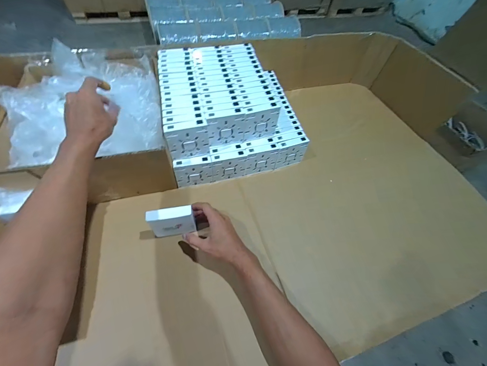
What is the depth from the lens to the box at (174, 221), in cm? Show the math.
Edge pixels: (147, 224), (194, 217)
True size across the view ≈ 9.8 cm
Size in pixels = sqrt((194 - 147)^2 + (224 - 217)^2) = 48 px
Focal length ≈ 220 px
Distance from the camera = focal length * true size / size in pixels = 220 * 9.8 / 48 = 44.9 cm
